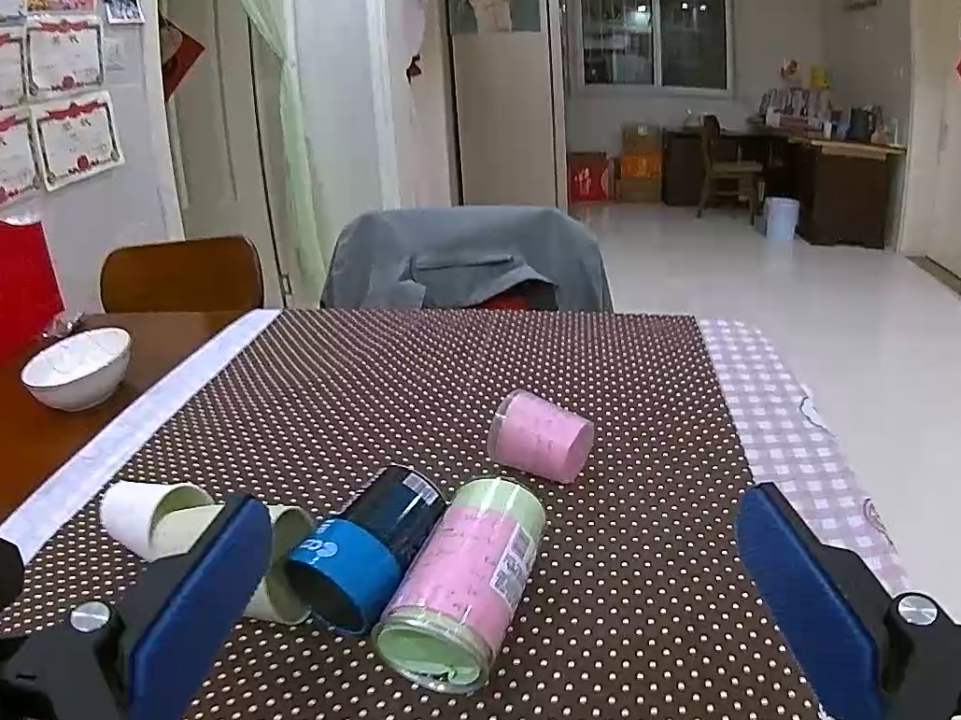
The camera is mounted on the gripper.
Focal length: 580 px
How far from the camera would you say the small pink cup @ x=540, y=436 is? A rough figure will do.
44 centimeters
Check whether the small pink cup @ x=540, y=436 measures more than 4.1 centimeters from side to side.
yes
What distance is the blue cup @ x=362, y=548 from the camera at? A rough figure will do.
32 centimeters
